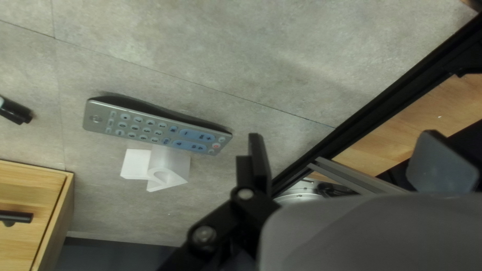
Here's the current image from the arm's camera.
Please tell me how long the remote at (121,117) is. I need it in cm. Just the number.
14.9
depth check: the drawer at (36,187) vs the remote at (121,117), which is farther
drawer
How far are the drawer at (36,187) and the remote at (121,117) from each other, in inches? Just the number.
8.3
